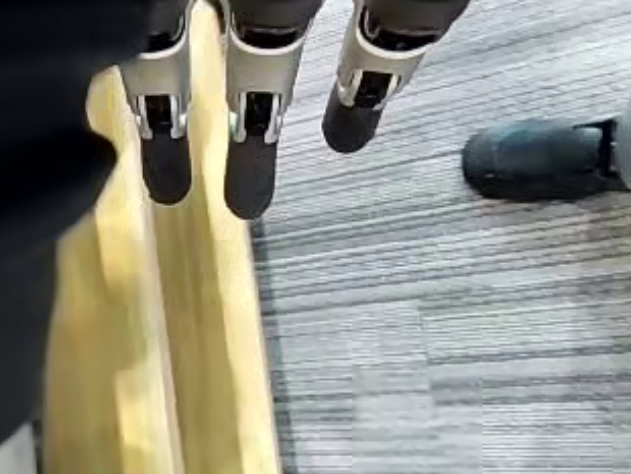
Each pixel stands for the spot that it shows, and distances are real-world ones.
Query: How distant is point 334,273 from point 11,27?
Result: approx. 21.5 inches
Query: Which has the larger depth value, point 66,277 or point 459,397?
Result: point 459,397
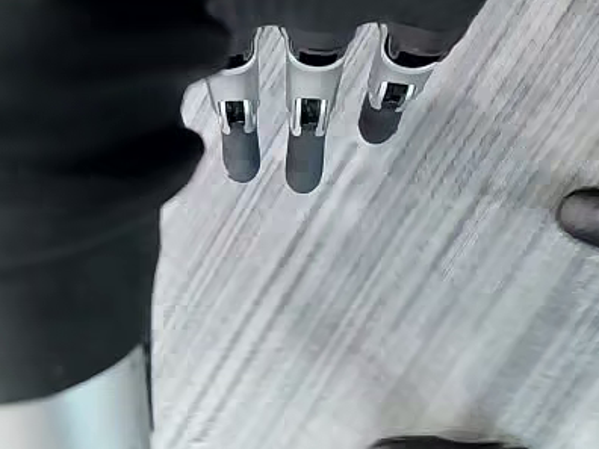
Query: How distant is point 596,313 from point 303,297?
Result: approx. 12.2 inches
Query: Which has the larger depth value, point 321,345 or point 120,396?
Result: point 321,345
